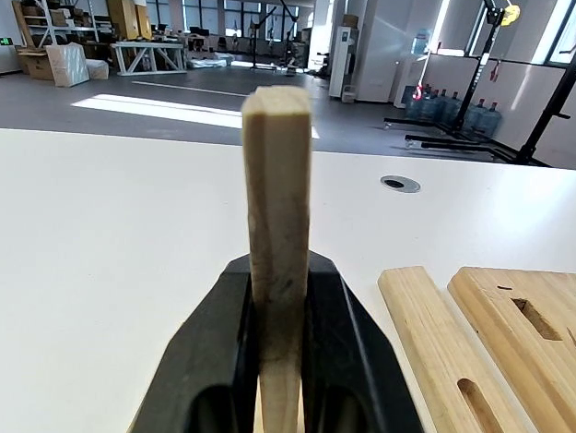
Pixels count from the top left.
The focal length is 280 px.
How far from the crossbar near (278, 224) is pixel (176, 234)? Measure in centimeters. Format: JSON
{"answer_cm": 23.6}
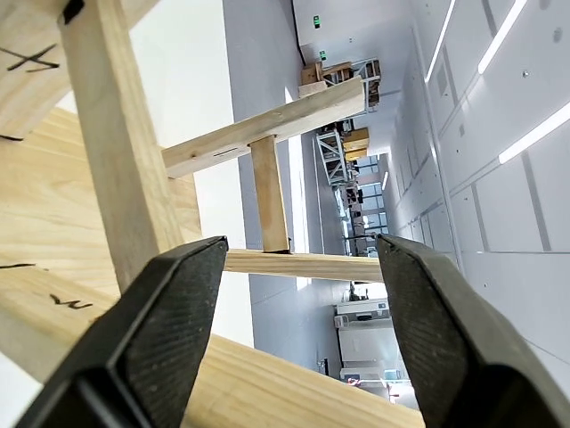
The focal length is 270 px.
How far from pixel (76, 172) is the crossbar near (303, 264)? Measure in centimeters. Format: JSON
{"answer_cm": 19.3}
